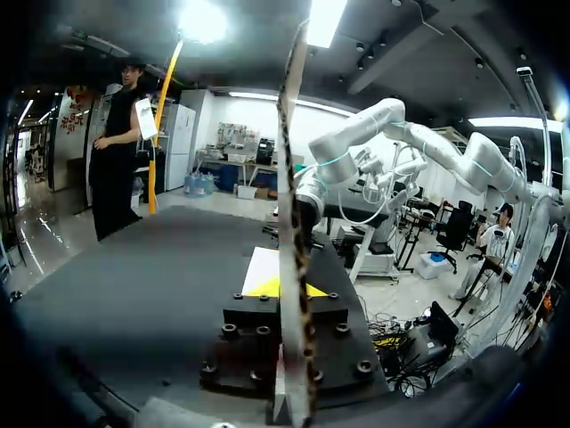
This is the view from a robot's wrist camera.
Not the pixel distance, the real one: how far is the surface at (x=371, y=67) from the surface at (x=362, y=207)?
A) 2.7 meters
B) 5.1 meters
A) 2.7 meters
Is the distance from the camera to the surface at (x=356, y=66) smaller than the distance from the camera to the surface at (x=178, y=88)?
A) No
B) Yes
B) Yes
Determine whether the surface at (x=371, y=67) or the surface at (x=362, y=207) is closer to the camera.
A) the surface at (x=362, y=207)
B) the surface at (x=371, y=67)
A) the surface at (x=362, y=207)
